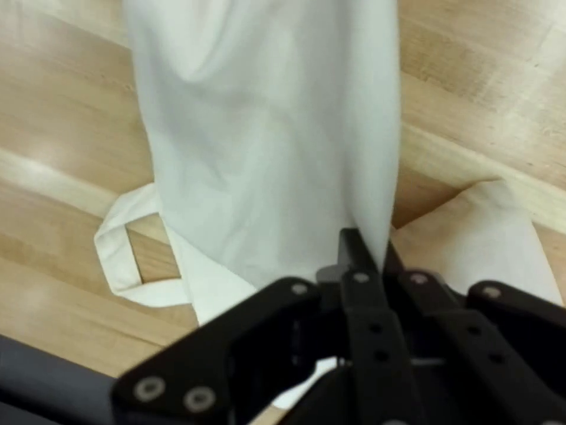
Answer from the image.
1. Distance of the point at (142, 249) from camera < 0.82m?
yes
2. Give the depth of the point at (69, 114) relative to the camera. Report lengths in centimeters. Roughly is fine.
It's roughly 30cm from the lens.
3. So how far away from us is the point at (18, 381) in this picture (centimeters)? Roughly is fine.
It's roughly 209cm from the lens.
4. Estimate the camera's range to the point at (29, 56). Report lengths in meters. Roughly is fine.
Somewhere near 0.29m.
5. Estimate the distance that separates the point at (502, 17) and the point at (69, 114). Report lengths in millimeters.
Somewhere around 280mm.
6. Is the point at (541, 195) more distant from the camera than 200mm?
yes
